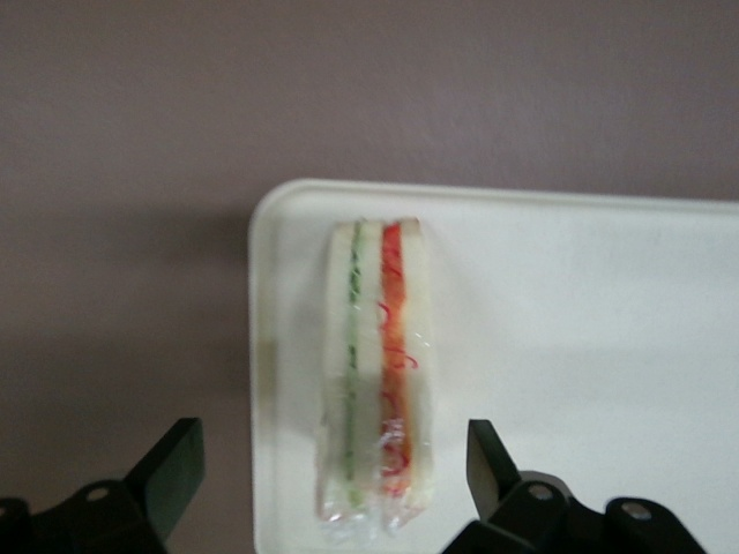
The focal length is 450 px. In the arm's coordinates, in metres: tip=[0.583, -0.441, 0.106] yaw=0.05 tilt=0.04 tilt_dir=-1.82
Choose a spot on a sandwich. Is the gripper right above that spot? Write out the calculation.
Sandwich: at (379, 380)
Where the gripper would land: (345, 384)
Error right in the image ~ 0.015 m
Error up in the image ~ 0.002 m
Image right, in the arm's axes = (cos(yaw), sin(yaw)) = (cos(0.05), sin(0.05)) = (0.999, 0.050)
Image up, in the arm's axes = (-sin(yaw), cos(yaw)) = (-0.050, 0.999)
Move = error right * image right + error up * image up = 0.015 * (0.999, 0.050) + 0.002 * (-0.050, 0.999) = (0.015, 0.003) m
Target = tip + move = (0.583, -0.441) + (0.015, 0.003) = (0.598, -0.438) m
Length of the move = sqrt(0.015**2 + 0.003**2) = 0.015 m
Lined up (within 0.02 m)? 0.015 < 0.02, so yes
